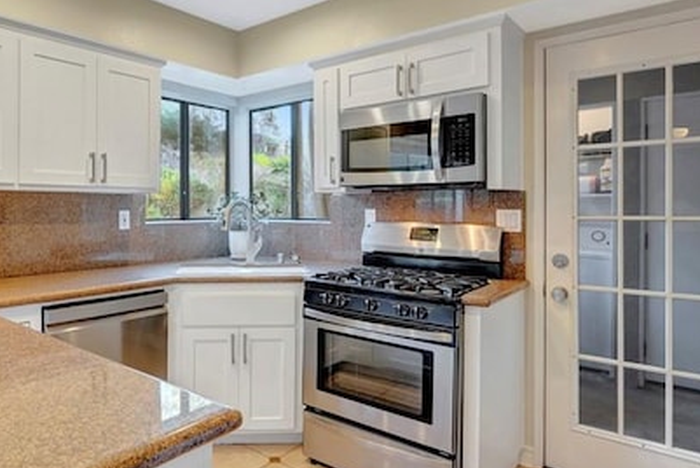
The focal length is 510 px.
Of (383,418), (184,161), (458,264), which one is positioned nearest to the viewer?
(383,418)

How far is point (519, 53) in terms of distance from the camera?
2.60 m

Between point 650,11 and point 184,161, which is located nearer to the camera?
point 650,11

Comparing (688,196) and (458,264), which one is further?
(458,264)

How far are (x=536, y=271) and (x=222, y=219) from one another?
201cm

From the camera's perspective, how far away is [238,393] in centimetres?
260

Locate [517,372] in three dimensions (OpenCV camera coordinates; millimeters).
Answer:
(789, 673, 2613)

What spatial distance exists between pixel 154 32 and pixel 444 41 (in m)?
1.54

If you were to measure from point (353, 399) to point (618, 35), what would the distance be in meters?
2.03

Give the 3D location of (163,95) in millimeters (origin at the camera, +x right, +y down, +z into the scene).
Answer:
(-1257, -931, 3237)

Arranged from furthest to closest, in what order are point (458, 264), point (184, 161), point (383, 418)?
1. point (184, 161)
2. point (458, 264)
3. point (383, 418)

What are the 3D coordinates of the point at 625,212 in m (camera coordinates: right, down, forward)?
(1.20, -0.10, 2.47)

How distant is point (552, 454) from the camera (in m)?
2.65

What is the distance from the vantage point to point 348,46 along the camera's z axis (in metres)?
2.73

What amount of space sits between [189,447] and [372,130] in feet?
7.05

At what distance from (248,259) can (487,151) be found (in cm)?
161

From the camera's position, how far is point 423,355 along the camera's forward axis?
224 centimetres

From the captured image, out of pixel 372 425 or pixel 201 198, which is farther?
pixel 201 198

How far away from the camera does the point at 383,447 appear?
2331mm

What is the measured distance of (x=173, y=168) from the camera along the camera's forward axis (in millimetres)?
3355

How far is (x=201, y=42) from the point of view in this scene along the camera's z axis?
2.93 metres

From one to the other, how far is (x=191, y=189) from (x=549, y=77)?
89.5 inches

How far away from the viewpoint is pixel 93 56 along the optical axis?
2397 millimetres
